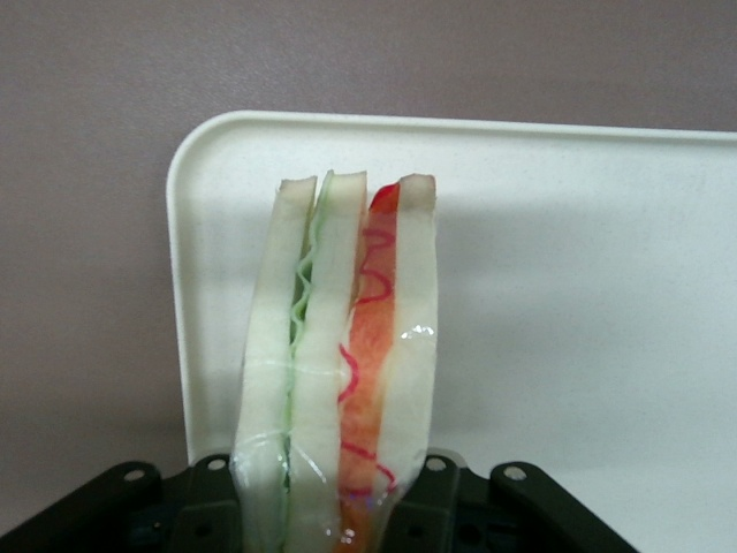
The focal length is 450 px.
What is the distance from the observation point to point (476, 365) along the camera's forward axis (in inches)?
8.56

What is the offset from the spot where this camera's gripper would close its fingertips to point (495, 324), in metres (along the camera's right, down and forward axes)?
(0.071, -0.032, 0.049)

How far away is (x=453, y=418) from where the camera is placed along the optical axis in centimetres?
22.4

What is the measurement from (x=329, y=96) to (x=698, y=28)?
0.158m

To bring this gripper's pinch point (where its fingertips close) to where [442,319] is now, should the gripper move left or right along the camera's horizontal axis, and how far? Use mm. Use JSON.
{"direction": "right", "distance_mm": 46}

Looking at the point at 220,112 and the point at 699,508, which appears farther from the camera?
the point at 699,508

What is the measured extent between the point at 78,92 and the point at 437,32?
0.482ft

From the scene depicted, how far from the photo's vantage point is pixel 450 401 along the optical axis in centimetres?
22.1

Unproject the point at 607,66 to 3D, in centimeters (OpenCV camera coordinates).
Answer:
(10.0, -9.2, 18.9)

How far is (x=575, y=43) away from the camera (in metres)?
0.186

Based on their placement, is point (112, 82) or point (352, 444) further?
point (112, 82)

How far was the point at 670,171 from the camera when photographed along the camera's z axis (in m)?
0.202

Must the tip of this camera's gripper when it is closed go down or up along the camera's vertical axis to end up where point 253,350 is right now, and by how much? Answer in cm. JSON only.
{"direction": "up", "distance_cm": 3.6}

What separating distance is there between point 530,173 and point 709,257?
100 mm

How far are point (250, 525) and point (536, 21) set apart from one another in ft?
0.674

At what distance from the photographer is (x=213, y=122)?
179mm

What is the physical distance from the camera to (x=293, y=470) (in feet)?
0.320

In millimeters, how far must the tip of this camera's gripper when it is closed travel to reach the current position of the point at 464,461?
97

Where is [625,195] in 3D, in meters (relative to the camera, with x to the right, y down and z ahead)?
(0.116, -0.040, 0.203)

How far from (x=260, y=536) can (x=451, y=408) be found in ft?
0.464

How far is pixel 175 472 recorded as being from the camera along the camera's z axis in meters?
0.225

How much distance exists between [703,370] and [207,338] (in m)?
0.248

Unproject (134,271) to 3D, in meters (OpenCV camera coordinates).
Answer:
(-0.106, -0.005, 0.198)

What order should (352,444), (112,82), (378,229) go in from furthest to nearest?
(112,82) > (378,229) > (352,444)

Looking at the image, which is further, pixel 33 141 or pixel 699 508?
pixel 699 508

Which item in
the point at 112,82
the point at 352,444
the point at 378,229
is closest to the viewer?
the point at 352,444

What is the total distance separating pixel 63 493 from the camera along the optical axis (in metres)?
0.223
